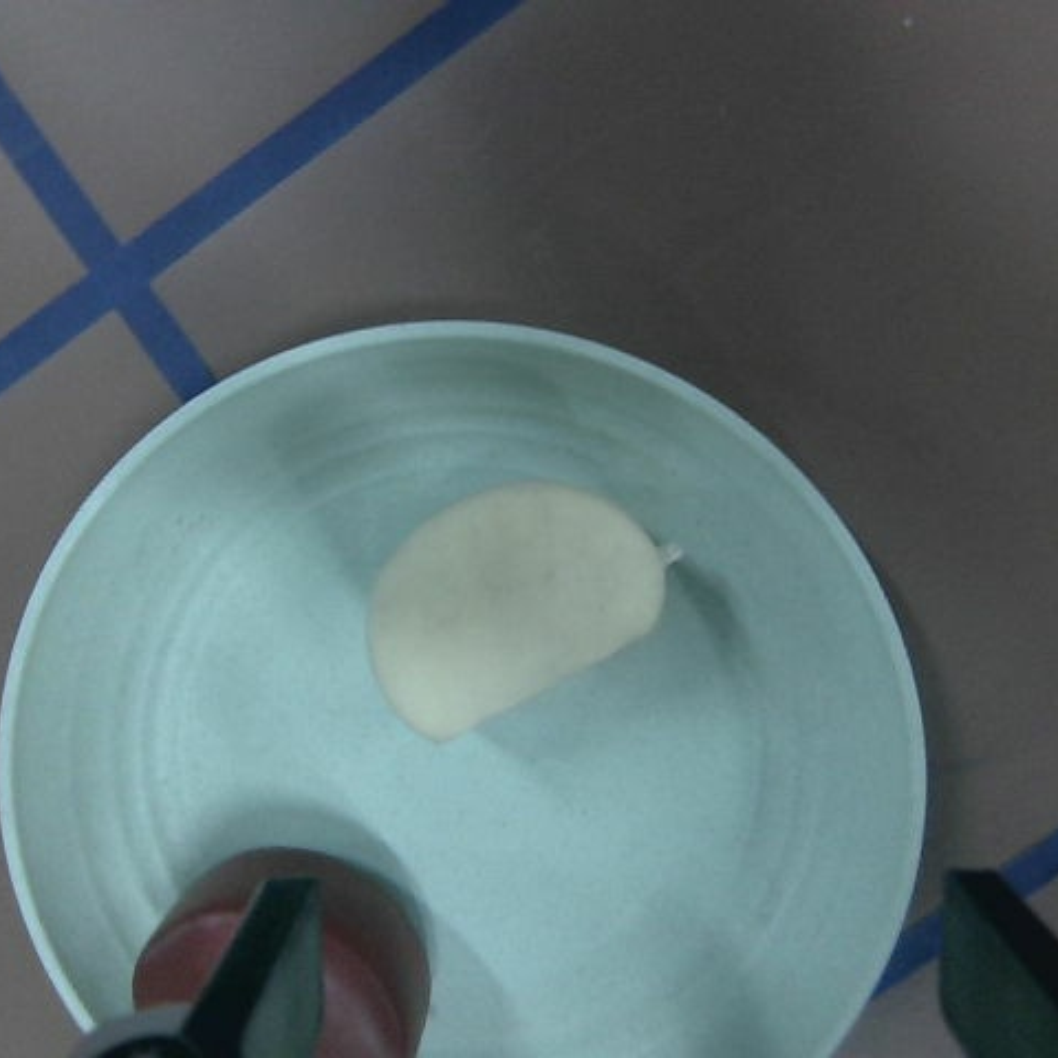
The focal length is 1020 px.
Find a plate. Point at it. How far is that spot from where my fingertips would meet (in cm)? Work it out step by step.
Where the fingertips would meet: pixel (622, 898), depth ~ 16.0 cm
Plate: pixel (657, 865), depth ~ 24.3 cm
Ahead = object depth - fingertip depth = 24.3 - 16.0 = 8.3 cm
Right of the fingertips ~ 1.4 cm
Down from the fingertips ~ 2.2 cm
Total distance = sqrt(ahead**2 + right**2 + down**2) = sqrt(8.3**2 + 1.4**2 + 2.2**2) = 8.7 cm
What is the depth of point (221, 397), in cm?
21.1
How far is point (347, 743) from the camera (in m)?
0.241
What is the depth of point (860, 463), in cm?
23.6
